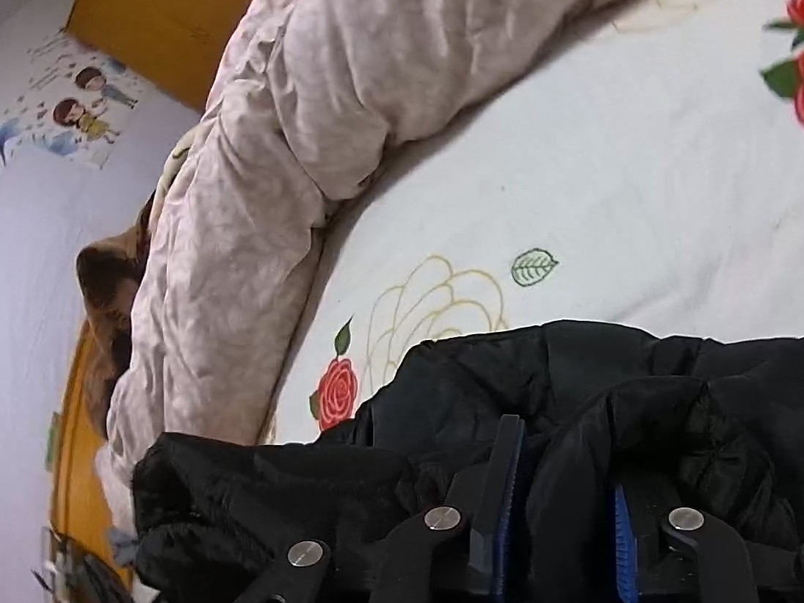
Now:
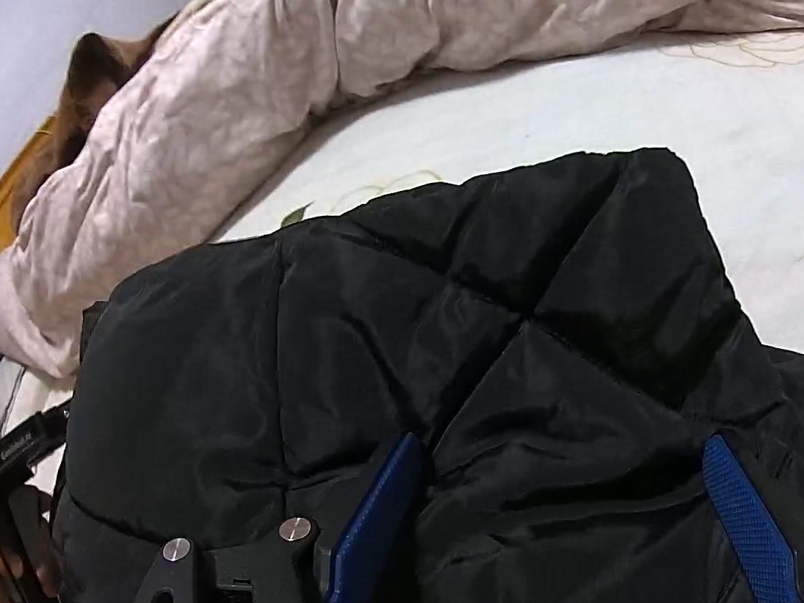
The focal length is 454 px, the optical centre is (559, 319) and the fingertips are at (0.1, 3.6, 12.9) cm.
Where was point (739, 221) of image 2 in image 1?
[711, 208]
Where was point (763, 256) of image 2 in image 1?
[743, 238]
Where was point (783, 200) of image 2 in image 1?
[746, 165]
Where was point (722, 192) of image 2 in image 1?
[689, 183]
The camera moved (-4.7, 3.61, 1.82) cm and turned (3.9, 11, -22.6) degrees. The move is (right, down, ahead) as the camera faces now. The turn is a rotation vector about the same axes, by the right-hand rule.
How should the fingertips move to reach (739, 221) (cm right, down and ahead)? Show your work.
Same point in image 1: (711, 208)
Lens distortion: small
Without the rotation = (711, 208) rotated by (-3.9, -11, 22.6) degrees = (643, 291)
Disparity in x = 643 - 739 = -96 px
Pixels from centre = 643 - 559 = 84 px
Depth = (focal length * move right - pixels from centre * move ahead) / disparity = (454 * (-4.7) - 84 * 1.82) / (-96) = (-2133.8 - 152.88) / (-96) = -2286.68 / (-96) = 23.8 cm
Right of the camera ~ 10.1 cm
Down from the camera ~ -5.5 cm
Offset = (right, down, depth) - fingertips = (10.1, -5.5, 23.8) - (0.1, 3.6, 12.9) = (10.0, -9.1, 10.9) cm
Would closing now pinch that exact spot? no
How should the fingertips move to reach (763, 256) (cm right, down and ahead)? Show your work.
Same point in image 1: (743, 238)
Lens distortion: significant, but it mostly cancels in the depth
Without the rotation = (743, 238) rotated by (-3.9, -11, 22.6) degrees = (659, 328)
Disparity in x = 659 - 763 = -104 px
Pixels from centre = 659 - 559 = 100 px
Depth = (focal length * move right - pixels from centre * move ahead) / disparity = (454 * (-4.7) - 100 * 1.82) / (-104) = (-2133.8 - 182) / (-104) = -2315.8 / (-104) = 22.3 cm
Right of the camera ~ 10.8 cm
Down from the camera ~ -3.3 cm
Offset = (right, down, depth) - fingertips = (10.8, -3.3, 22.3) - (0.1, 3.6, 12.9) = (10.7, -6.9, 9.4) cm
Would closing now pinch that exact spot? no
